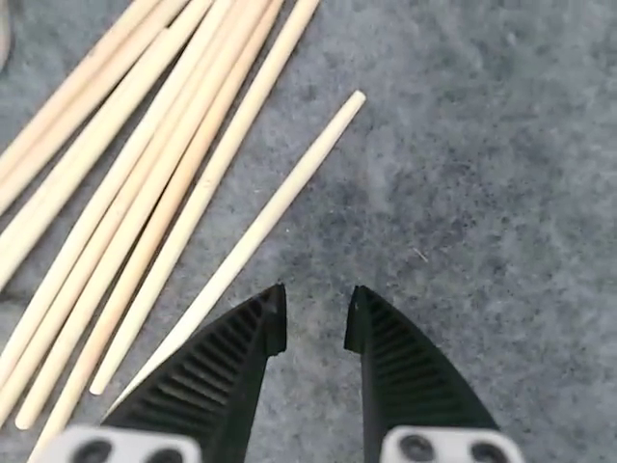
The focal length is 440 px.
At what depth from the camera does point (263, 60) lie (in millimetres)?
133

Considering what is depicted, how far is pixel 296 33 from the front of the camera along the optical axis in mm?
130

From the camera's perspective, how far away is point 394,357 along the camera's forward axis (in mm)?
99

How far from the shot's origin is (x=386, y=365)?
0.097 m

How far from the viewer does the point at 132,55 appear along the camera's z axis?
133 mm

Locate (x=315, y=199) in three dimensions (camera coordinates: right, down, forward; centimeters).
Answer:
(0.3, -0.9, 13.4)

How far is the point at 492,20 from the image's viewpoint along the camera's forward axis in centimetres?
12.7

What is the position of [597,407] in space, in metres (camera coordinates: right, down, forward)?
(0.088, 0.054, 0.132)

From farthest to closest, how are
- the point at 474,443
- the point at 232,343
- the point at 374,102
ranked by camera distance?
the point at 374,102 > the point at 232,343 > the point at 474,443

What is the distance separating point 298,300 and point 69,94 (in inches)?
3.71

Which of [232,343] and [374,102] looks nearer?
[232,343]

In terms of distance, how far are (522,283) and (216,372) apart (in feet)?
0.304

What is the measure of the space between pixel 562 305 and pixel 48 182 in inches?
6.30

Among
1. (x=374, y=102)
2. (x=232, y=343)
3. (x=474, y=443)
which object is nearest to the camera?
(x=474, y=443)

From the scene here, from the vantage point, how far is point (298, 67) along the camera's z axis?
0.434 ft

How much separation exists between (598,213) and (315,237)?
0.272 feet

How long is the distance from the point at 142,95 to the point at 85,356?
0.083 metres

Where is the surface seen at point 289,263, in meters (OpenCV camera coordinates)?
(-0.005, 0.011, 0.136)

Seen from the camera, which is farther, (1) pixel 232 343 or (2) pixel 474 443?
(1) pixel 232 343

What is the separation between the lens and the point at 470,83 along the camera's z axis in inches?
5.07

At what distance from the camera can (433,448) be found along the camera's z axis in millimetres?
73

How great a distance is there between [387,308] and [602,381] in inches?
2.87

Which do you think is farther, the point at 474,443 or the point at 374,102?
the point at 374,102
